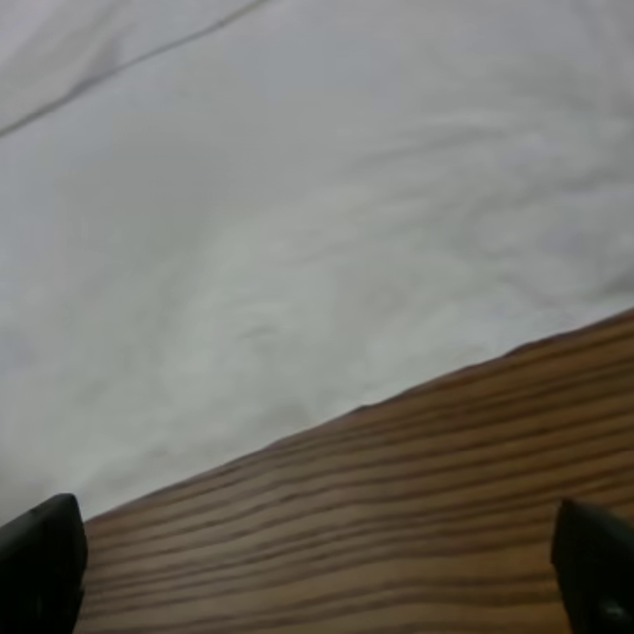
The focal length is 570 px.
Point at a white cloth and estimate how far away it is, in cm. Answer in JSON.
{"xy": [377, 187], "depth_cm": 19.8}
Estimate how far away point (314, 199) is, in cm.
20.4
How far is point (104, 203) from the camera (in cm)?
22.4
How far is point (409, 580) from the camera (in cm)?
25.0
